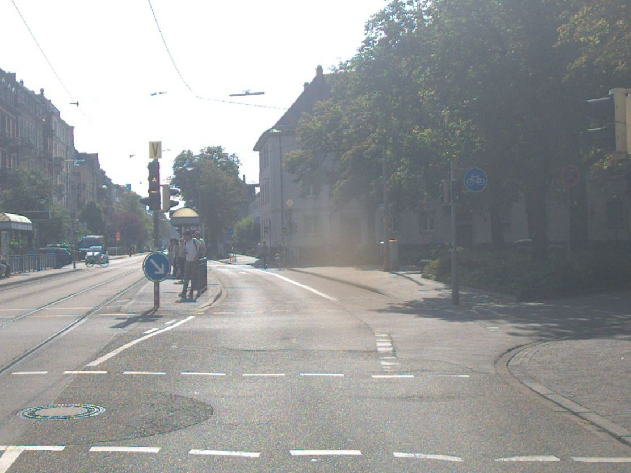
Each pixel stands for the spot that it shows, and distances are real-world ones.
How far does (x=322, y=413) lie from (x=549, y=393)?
2706 mm

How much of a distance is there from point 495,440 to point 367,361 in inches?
184

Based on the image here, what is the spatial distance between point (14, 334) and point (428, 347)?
703 centimetres

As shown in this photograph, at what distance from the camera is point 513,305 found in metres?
21.9

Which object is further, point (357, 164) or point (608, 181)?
point (608, 181)

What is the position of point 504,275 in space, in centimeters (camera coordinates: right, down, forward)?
(535, 105, 2673)

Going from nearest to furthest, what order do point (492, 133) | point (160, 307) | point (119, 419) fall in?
point (119, 419) < point (160, 307) < point (492, 133)

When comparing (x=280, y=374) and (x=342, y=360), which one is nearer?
(x=280, y=374)

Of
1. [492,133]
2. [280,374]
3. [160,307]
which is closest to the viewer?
[280,374]

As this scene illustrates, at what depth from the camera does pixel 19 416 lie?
25.8 ft

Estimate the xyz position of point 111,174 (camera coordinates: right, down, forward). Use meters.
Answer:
(-4.71, -1.36, 20.84)

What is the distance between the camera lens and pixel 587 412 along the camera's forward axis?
8577 millimetres

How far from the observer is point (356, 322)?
57.7 ft

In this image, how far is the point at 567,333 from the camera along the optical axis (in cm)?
1556

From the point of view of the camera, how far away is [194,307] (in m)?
21.2

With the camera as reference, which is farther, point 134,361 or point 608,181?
point 608,181

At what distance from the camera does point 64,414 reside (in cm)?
785

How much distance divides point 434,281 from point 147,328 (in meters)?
16.7

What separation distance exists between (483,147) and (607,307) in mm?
10949

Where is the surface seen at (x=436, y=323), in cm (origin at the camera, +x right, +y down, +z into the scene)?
(222, 154, 1725)

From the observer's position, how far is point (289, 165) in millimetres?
71206

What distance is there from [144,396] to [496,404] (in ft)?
11.1

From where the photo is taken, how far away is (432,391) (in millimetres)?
9628
